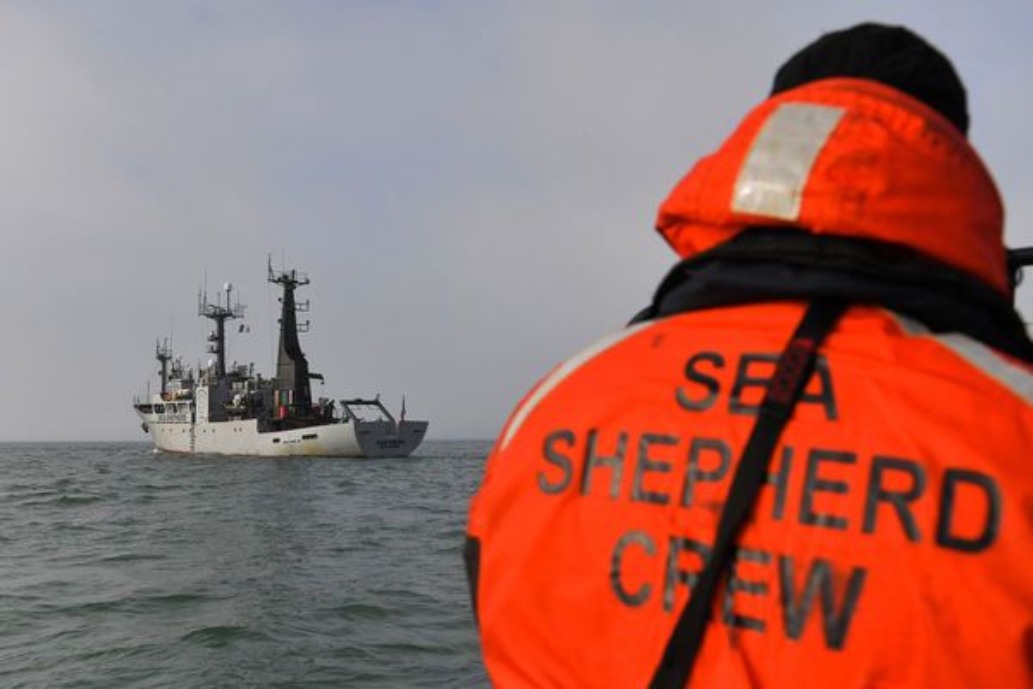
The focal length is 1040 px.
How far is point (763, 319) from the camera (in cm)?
103.5
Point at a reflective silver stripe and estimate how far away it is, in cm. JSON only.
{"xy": [565, 374], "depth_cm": 105.4}
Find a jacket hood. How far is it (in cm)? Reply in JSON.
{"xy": [846, 178], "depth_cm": 102.5}
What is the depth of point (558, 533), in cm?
104.2
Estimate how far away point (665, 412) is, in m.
1.036
